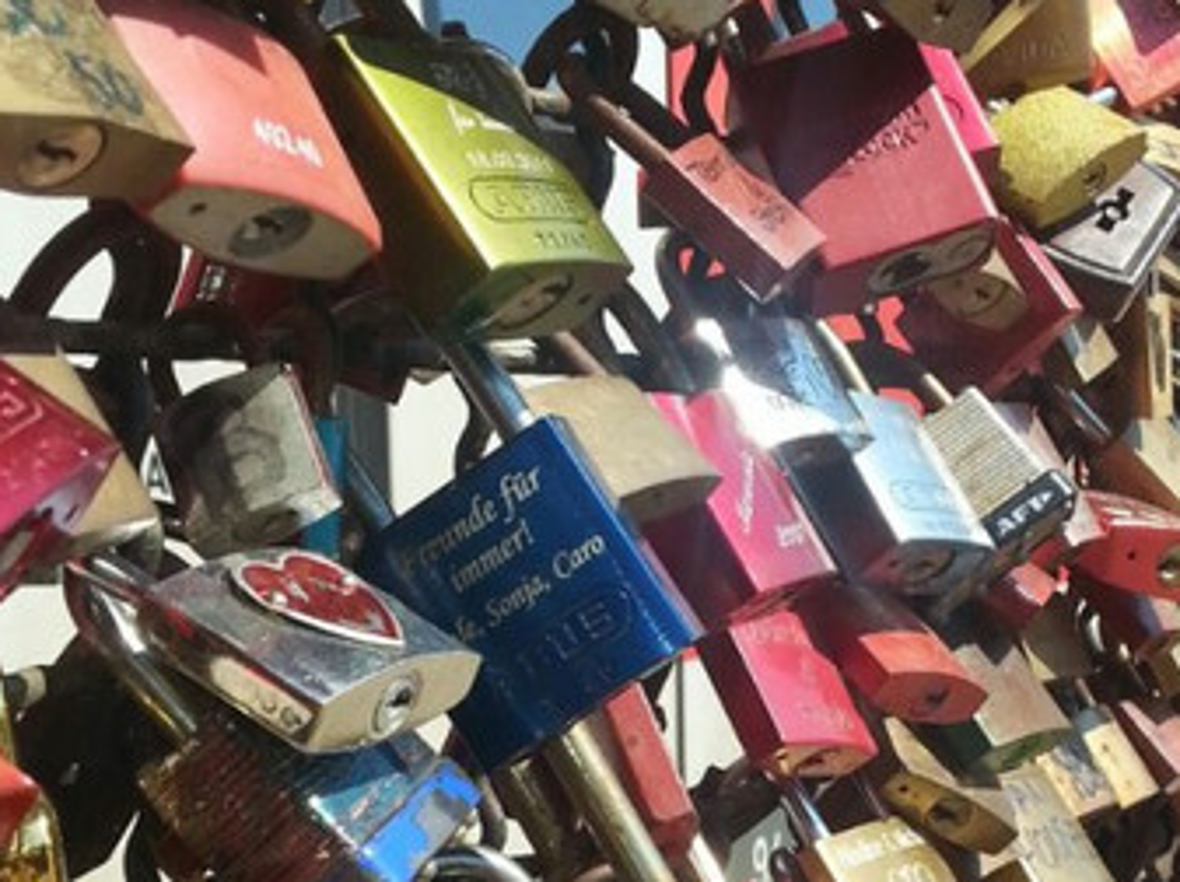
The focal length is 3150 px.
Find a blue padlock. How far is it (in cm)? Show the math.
Location: (530, 575)
Endpoints: (453, 341), (575, 715)
Apparent span = √((575 - 453)² + (715 - 341)²) = 393 px
True span ≈ 5.2 cm
Distance from the camera = focal length · true span / apparent span = 3150 · 5.2 / 393 = 41.7 cm
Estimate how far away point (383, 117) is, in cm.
41.0
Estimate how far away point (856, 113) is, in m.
0.543
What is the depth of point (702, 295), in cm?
51.7
